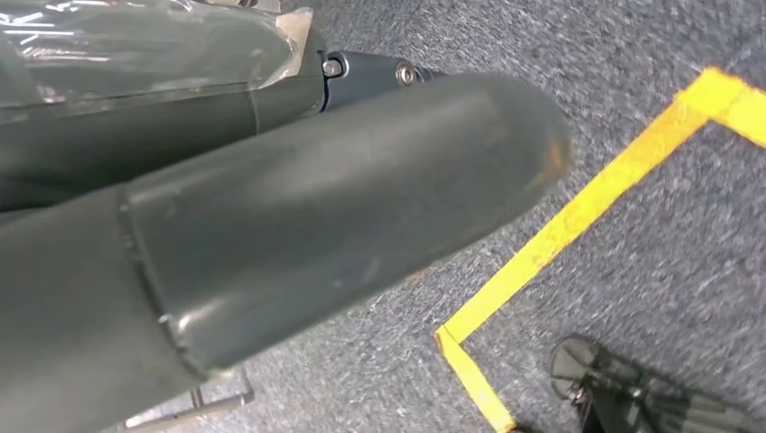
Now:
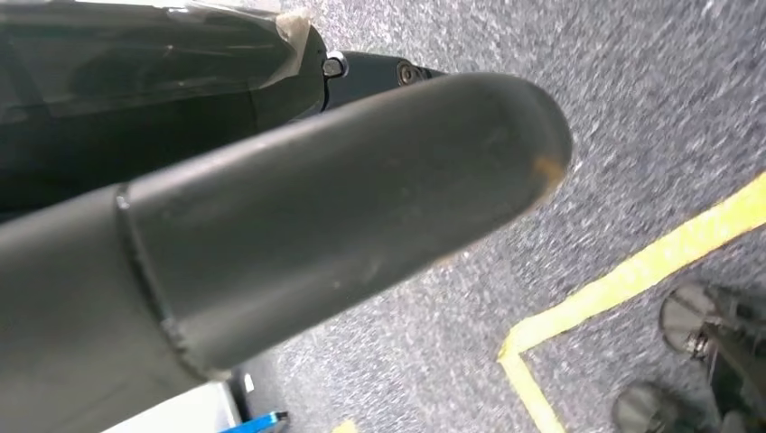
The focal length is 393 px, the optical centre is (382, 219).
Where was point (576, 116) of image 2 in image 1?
hidden
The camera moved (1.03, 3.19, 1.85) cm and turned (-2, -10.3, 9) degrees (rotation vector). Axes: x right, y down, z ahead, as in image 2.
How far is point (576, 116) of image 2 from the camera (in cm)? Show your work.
Match in image 1: hidden, so can't triangulate
Depth by eye ≈ 42.4 cm
